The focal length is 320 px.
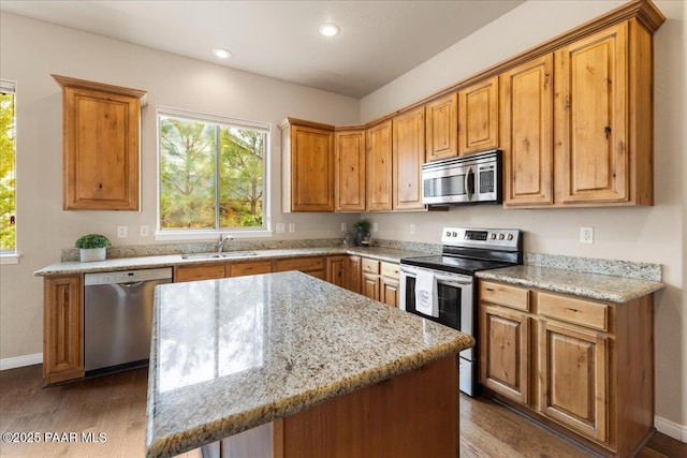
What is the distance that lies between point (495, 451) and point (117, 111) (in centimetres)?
389

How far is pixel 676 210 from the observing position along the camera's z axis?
75.7 inches

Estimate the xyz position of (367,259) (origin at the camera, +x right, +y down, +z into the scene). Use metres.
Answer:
(0.27, 0.34, 3.60)

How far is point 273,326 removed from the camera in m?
1.14

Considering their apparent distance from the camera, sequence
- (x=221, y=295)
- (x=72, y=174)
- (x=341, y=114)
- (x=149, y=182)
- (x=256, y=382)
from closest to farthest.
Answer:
(x=256, y=382) → (x=221, y=295) → (x=72, y=174) → (x=149, y=182) → (x=341, y=114)

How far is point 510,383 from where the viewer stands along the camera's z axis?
85.6 inches

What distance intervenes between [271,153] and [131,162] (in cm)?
157

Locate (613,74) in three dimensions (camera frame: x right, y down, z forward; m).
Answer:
(1.61, -0.92, 1.91)

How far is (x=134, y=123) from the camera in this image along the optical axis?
9.76 feet

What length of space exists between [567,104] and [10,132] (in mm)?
4568

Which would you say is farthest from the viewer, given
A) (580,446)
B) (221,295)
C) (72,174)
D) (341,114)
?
(341,114)

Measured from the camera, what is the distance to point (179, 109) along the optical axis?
353cm

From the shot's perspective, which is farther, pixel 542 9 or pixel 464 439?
pixel 542 9

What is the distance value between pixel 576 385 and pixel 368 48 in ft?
11.0

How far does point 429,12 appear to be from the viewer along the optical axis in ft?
9.18

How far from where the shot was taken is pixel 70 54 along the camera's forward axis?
3041mm

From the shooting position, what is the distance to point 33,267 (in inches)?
115

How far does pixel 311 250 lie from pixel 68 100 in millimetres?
2633

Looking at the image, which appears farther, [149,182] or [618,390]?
[149,182]

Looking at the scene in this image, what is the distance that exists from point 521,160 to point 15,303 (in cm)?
445

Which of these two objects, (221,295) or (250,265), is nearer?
(221,295)

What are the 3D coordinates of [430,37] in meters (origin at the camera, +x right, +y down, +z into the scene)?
(0.87, -1.91, 3.19)

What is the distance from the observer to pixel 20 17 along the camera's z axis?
2.87 metres
